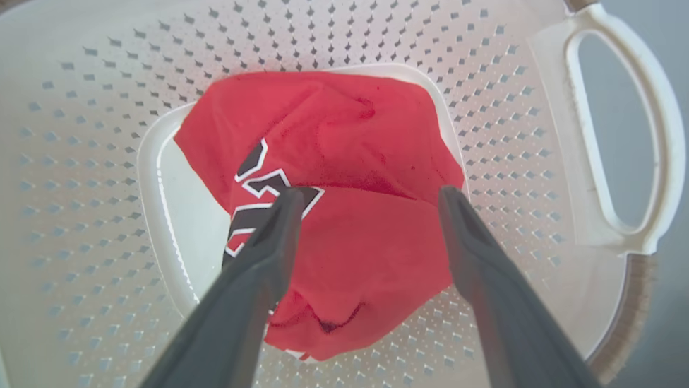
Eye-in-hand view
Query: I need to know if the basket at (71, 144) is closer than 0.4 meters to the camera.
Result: yes
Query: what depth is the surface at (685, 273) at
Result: approximately 0.316 meters
